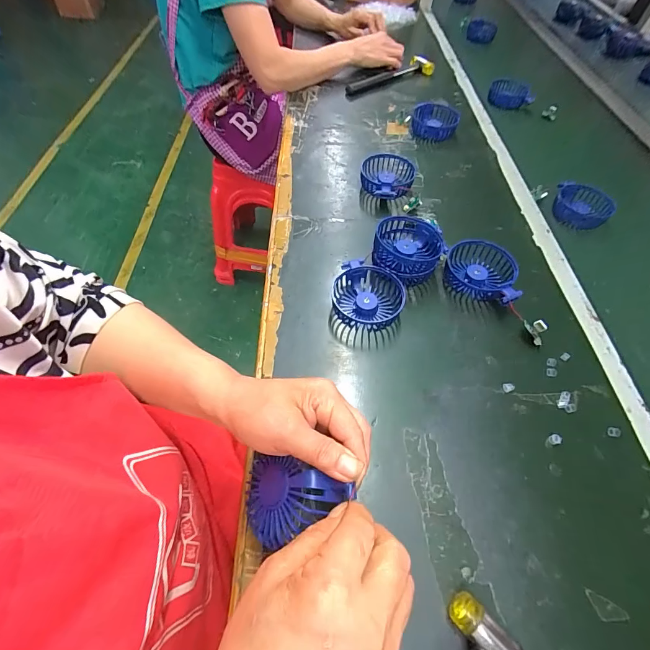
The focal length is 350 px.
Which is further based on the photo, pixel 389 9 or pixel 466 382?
pixel 389 9

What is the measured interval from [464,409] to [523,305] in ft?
0.540

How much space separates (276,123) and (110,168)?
1.123m

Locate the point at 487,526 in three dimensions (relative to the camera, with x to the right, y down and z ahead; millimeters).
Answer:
(147, 183, 320)

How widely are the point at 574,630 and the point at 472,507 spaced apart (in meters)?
0.105

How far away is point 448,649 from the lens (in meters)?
0.272

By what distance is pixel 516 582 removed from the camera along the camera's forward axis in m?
0.296

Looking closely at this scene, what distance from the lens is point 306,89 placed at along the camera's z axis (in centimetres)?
76.0

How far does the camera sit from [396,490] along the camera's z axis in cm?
33.8

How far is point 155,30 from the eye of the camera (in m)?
2.096

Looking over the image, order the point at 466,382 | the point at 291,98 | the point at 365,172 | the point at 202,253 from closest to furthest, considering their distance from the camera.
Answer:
the point at 466,382 → the point at 365,172 → the point at 291,98 → the point at 202,253

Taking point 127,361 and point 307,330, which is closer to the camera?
point 127,361

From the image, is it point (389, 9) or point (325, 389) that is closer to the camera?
point (325, 389)

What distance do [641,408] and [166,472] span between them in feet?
1.608

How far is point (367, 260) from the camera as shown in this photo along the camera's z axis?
1.515ft

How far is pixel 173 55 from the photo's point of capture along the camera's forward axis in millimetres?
763

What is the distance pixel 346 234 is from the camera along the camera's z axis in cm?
52.9

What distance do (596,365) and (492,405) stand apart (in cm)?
14.1

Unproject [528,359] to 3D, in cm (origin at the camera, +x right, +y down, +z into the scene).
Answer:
(23.8, 4.0, 41.3)

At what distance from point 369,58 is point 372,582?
941 millimetres

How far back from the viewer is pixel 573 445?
359 millimetres

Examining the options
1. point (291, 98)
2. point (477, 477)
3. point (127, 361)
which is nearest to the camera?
point (127, 361)

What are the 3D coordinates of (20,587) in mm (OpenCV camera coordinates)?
(-142, 122, 165)
